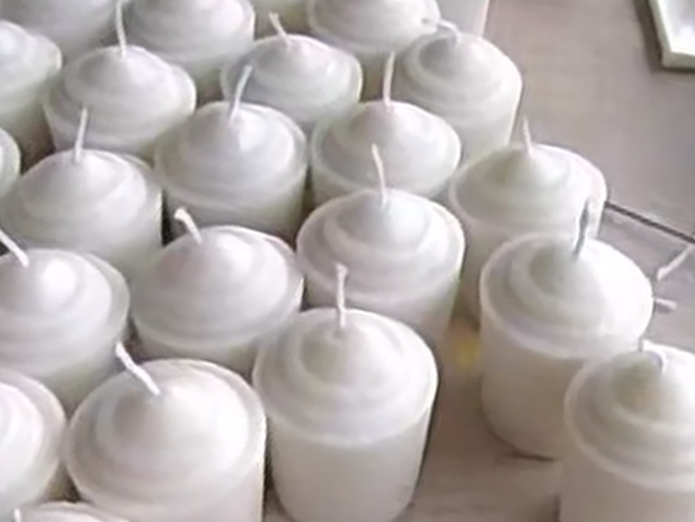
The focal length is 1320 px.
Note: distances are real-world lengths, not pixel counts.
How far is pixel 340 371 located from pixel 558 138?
0.796 ft

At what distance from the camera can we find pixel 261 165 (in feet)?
1.608

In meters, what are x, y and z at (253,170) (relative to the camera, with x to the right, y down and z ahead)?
(-0.034, -0.033, 0.488)

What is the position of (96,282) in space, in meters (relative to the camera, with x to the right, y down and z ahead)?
(-0.082, 0.007, 0.446)

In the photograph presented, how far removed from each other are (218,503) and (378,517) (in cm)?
6.0

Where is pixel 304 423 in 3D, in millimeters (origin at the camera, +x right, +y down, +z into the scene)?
(-12, 49, 406)

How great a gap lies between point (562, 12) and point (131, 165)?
27.9 cm

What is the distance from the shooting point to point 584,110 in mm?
621

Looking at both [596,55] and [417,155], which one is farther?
[596,55]

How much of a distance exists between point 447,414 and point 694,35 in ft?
0.897

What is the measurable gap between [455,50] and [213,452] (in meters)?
0.220

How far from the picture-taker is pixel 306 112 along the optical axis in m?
0.528

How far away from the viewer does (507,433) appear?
470 mm

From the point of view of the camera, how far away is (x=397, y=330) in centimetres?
42.5

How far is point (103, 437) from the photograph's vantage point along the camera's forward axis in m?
0.396

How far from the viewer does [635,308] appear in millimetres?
436

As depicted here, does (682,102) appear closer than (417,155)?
No

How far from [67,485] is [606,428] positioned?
0.160 meters

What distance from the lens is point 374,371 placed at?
1.355 feet

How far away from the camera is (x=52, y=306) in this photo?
0.437 metres
